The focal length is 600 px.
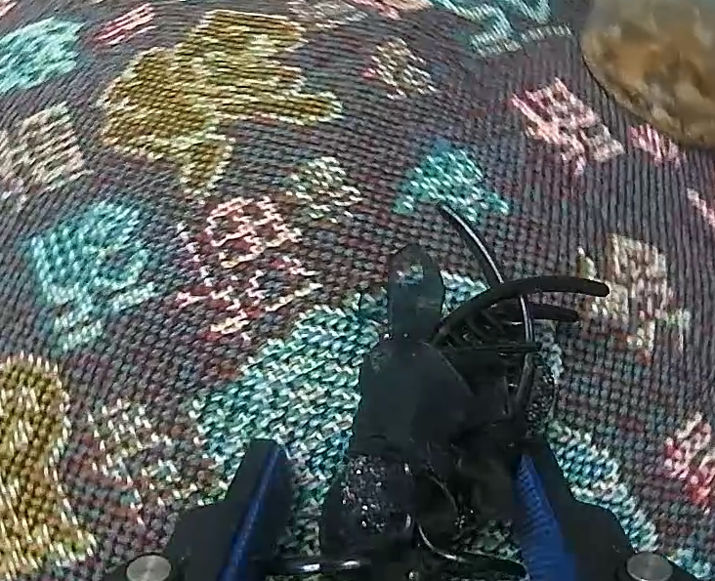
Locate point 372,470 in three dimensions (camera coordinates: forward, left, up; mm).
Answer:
(114, -3, -35)

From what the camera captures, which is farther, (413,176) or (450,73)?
(450,73)

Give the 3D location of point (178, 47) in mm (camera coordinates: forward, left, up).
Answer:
(187, 62, 83)

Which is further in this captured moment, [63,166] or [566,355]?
[63,166]

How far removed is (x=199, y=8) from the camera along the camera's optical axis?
19.8 centimetres

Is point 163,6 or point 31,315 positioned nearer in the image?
point 31,315

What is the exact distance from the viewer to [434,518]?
0.366ft

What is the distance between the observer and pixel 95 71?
0.181 m

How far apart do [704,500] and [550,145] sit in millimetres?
112

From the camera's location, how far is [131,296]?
5.59 inches

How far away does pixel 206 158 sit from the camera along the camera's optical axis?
164mm

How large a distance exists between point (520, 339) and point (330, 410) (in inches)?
1.86

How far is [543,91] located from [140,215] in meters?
0.132

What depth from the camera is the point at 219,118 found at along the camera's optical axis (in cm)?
17.1

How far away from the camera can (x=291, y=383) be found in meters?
0.134

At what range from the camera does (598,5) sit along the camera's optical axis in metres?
0.188

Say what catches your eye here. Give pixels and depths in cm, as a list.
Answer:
- soft fabric bow (427,461): 11.4 cm
- patterned tablecloth (212,119): 17.1 cm

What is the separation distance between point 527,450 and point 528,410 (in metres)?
0.019
